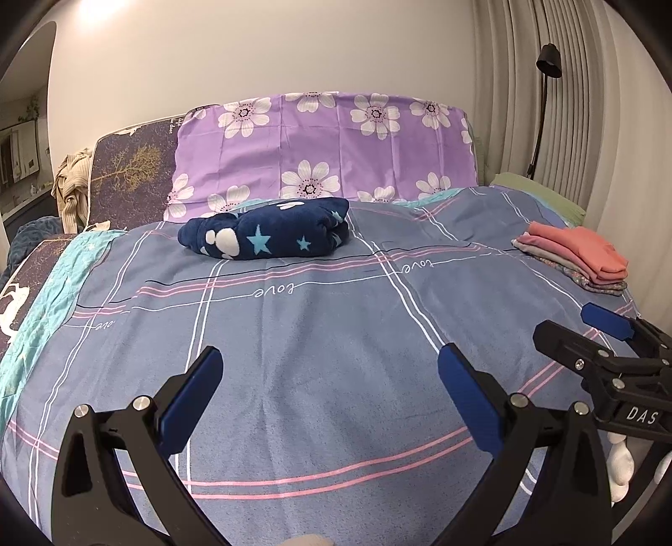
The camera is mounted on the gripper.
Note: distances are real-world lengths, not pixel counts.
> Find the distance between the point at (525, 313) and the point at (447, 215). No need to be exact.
51 centimeters
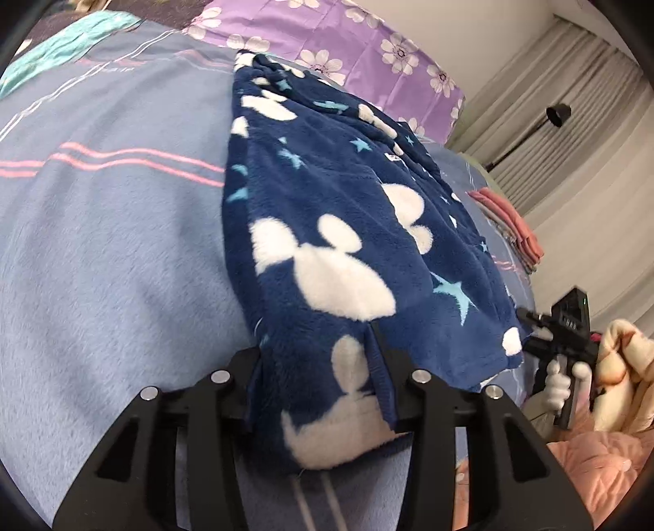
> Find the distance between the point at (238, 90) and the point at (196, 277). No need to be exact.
22 centimeters
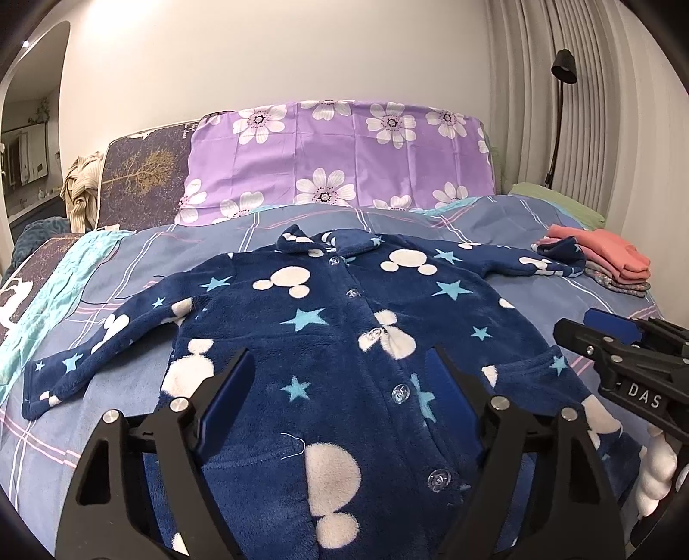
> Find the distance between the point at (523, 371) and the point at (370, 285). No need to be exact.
23 centimeters
